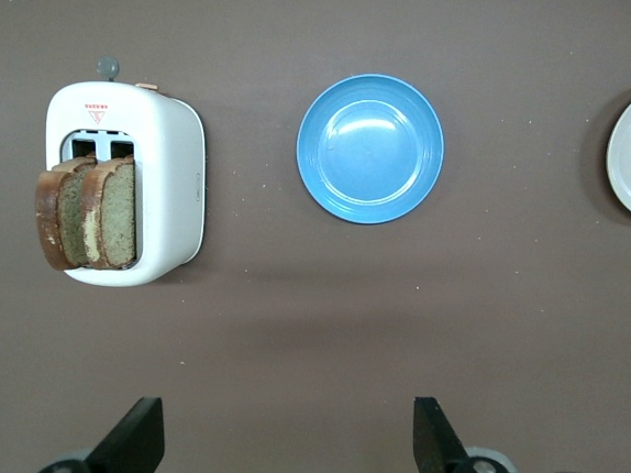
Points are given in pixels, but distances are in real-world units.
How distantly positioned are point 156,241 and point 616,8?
658 millimetres

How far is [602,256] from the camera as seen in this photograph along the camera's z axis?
0.621m

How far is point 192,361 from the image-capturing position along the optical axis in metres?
0.664

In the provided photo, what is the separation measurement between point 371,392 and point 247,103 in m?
0.472

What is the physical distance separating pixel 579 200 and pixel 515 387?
0.301 meters

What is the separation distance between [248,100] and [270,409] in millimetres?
473

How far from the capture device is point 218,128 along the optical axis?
604 mm

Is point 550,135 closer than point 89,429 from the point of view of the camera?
Yes

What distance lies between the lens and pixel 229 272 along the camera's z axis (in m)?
0.638

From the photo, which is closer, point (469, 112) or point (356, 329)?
point (469, 112)

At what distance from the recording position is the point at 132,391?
67.5 centimetres

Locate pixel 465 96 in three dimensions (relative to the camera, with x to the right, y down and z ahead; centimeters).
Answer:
(20.7, -19.4, 58.9)

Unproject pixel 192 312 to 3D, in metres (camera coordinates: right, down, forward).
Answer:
(-0.188, 0.117, 0.650)

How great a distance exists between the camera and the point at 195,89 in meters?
0.596

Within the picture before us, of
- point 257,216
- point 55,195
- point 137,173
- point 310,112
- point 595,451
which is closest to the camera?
point 55,195

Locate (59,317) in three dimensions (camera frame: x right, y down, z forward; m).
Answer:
(-0.398, 0.126, 0.657)

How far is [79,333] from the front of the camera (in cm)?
66.1

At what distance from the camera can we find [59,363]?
0.670 m

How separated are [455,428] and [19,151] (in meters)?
0.786

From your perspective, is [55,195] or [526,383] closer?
[55,195]

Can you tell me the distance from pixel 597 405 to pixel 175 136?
0.735m

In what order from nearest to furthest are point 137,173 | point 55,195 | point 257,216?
point 55,195 → point 137,173 → point 257,216

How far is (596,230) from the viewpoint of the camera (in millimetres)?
614
